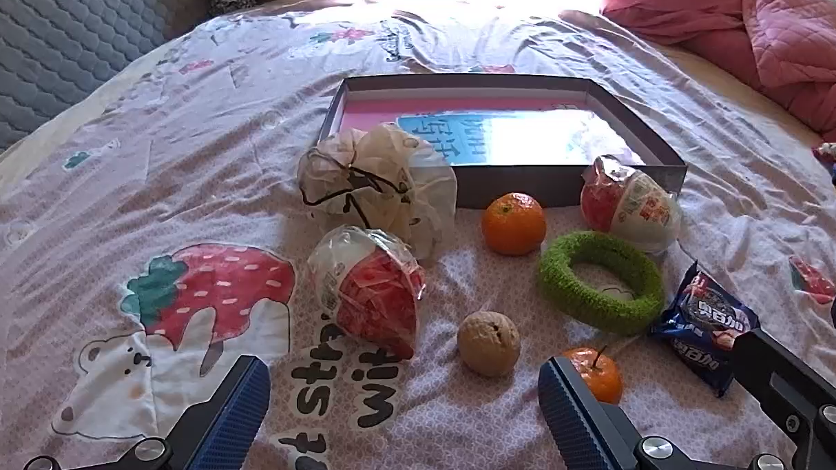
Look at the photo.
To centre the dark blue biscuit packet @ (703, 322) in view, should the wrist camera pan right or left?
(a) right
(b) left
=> (a)
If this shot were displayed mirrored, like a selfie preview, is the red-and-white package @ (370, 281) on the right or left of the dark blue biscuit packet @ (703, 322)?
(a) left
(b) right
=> (b)
